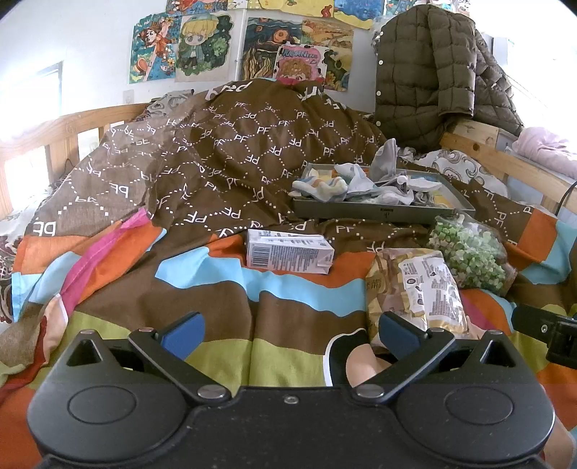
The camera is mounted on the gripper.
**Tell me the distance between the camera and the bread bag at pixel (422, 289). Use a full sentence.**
Looking through the camera, the bread bag at pixel (422, 289) is about 0.240 m away.

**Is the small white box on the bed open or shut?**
The small white box looks shut.

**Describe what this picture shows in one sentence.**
A black gripper with blue pads faces a bed with a colourful brown, orange and blue cover, on which sit a tray of crumpled items, a small white box and some plastic bags, with a jacket and drawings behind.

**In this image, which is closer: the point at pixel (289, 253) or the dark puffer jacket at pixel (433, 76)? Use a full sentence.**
Comparing the point at pixel (289, 253) and the dark puffer jacket at pixel (433, 76), the smaller distance from the camera belongs to the point at pixel (289, 253).

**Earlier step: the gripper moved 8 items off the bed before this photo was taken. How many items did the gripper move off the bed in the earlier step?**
The gripper moved 8 items off the bed.

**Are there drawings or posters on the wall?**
Yes, there are several.

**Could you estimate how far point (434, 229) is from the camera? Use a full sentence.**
The distance between the lens and point (434, 229) is 0.382 m.

